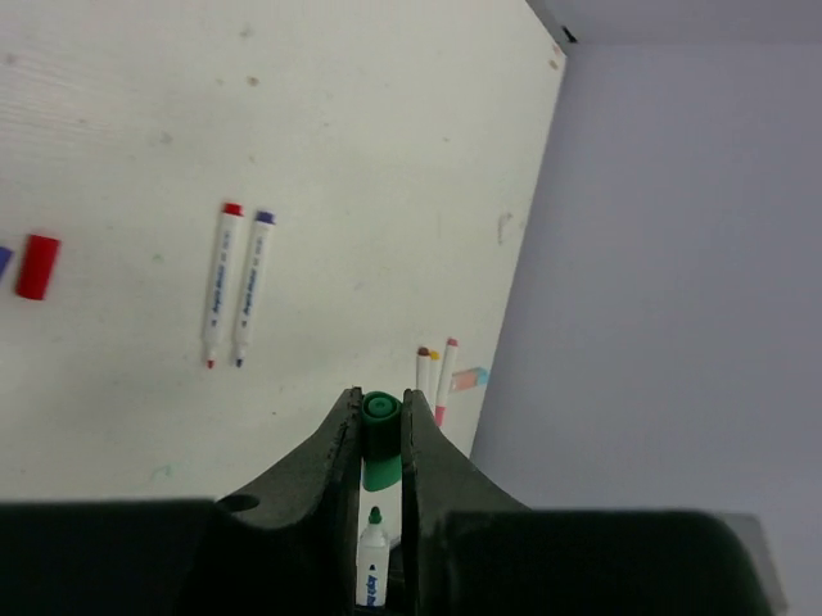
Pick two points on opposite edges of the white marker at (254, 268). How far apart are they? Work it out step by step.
True size ~ 11.0 cm
Opposite edges: (236, 363), (266, 212)
Apparent size = sqrt((266 - 236)**2 + (363 - 212)**2) = 154 px
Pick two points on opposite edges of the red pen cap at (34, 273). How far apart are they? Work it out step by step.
True size ~ 2.9 cm
Opposite edges: (29, 297), (44, 238)
Apparent size = sqrt((44 - 29)**2 + (297 - 238)**2) = 61 px
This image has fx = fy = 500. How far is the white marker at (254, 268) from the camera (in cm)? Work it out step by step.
Distance from the camera = focal length * true size / apparent size = 500 * 11.0 / 154 = 35.7 cm
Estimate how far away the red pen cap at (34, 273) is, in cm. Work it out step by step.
Distance from the camera = focal length * true size / apparent size = 500 * 2.9 / 61 = 23.8 cm
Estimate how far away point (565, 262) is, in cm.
79.2
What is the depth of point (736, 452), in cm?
68.1
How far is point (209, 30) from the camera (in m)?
0.280
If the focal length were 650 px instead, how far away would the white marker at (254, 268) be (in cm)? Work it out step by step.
Distance from the camera = focal length * true size / apparent size = 650 * 11.0 / 154 = 46.4 cm
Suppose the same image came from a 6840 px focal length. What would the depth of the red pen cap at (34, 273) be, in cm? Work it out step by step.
Distance from the camera = focal length * true size / apparent size = 6840 * 2.9 / 61 = 325.2 cm
